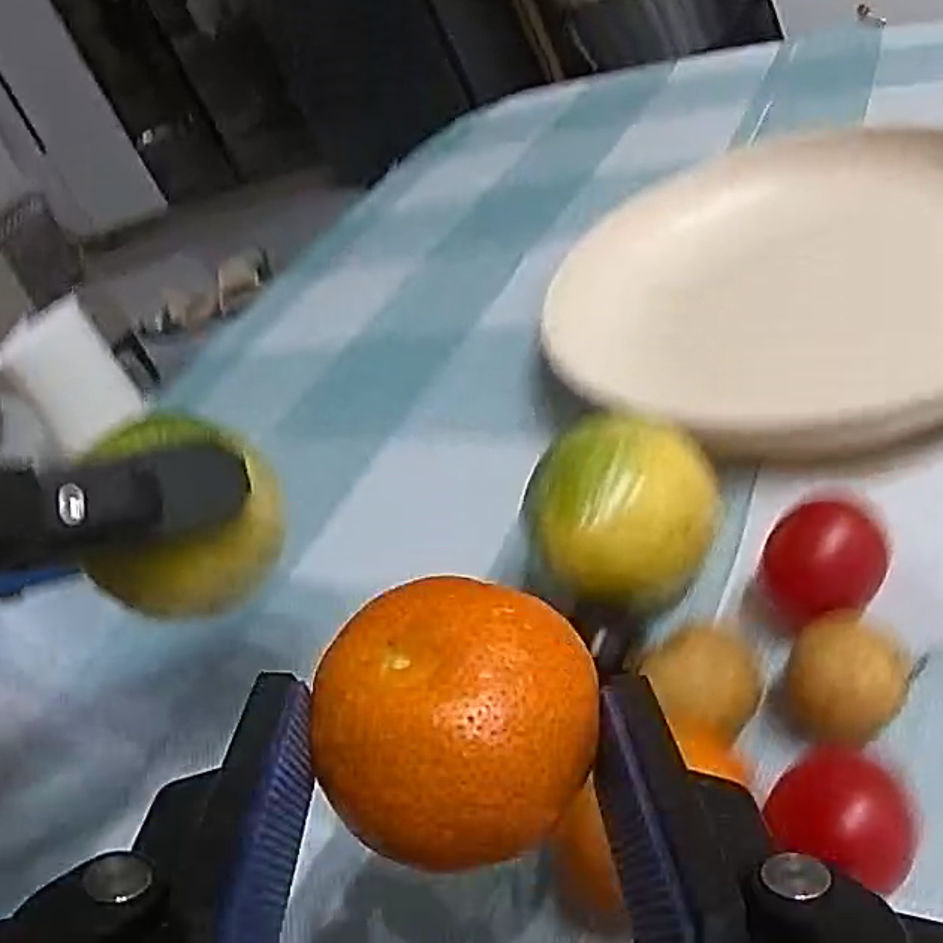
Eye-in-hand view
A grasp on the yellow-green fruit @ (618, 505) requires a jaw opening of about 1.7 inches.
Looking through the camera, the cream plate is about 11.5 inches away.
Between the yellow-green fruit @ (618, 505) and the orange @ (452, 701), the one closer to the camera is the orange.
